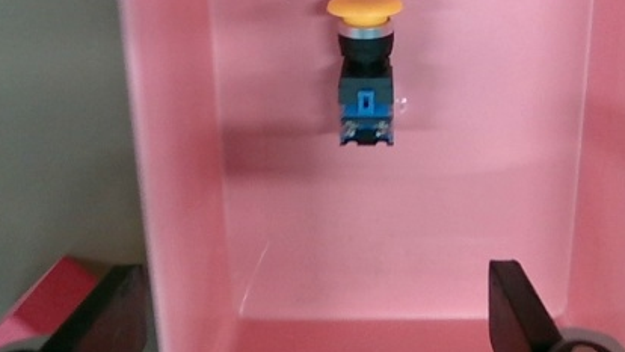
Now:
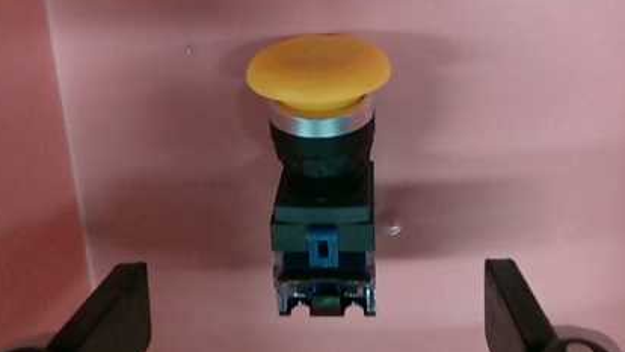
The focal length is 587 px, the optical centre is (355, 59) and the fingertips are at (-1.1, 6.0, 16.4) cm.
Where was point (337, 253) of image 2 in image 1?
[373, 104]
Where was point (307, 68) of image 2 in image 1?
[359, 2]
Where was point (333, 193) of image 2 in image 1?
[372, 72]
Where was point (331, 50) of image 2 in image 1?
out of view
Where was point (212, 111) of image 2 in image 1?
[301, 38]
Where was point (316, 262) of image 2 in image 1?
[362, 110]
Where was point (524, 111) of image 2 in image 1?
[477, 39]
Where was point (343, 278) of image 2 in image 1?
[376, 121]
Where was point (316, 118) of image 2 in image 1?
[363, 28]
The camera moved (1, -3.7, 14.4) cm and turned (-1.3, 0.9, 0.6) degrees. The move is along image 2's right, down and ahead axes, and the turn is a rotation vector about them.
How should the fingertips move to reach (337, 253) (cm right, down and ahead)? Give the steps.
In image 1: (373, 104)
Lens distortion: small
With the camera's turn undone = (373, 104) rotated by (1.3, -0.9, -0.6) degrees = (364, 90)
Shift in y = 90 - 253 = -163 px
Pixels from centre = 90 - 59 = 31 px
Depth = (focal length * move down - pixels from centre * move ahead) / shift = (587 * (-3.7) - 31 * 14.4) / (-163) = (-2171.9 - 446.4) / (-163) = -2618.3 / (-163) = 16.1 cm
Right of the camera = (x - centre x) * depth / focal length = (337 - 355) * 16.1 / 587 = -0.5 cm
Down from the camera = (y - centre y) * depth / focal length = (253 - 59) * 16.1 / 587 = 5.3 cm
From the fingertips = (right, down, depth) - fingertips = (-0.5, 5.3, 16.1) - (-1.1, 6.0, 16.4) = (0.6, -0.7, -0.3) cm
Between the fingers? yes
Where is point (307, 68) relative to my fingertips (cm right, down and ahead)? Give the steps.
In image 1: (359, 2)
Lens distortion: small
With the camera's turn undone = (359, 2) rotated by (1.3, -0.9, -0.6) degrees = (349, -11)
Shift in y = -11 - 68 = -79 px
Pixels from centre = -11 - 59 = -70 px
Depth = (focal length * move down - pixels from centre * move ahead) / shift = (587 * (-3.7) - (-70) * 14.4) / (-79) = (-2171.9 - (-1008)) / (-79) = -1163.9 / (-79) = 14.7 cm
Right of the camera = (x - centre x) * depth / focal length = (307 - 355) * 14.7 / 587 = -1.2 cm
Down from the camera = (y - centre y) * depth / focal length = (68 - 59) * 14.7 / 587 = 0.2 cm
From the fingertips = (right, down, depth) - fingertips = (-1.2, 0.2, 14.7) - (-1.1, 6.0, 16.4) = (-0.1, -5.8, -1.7) cm
Between the fingers? no
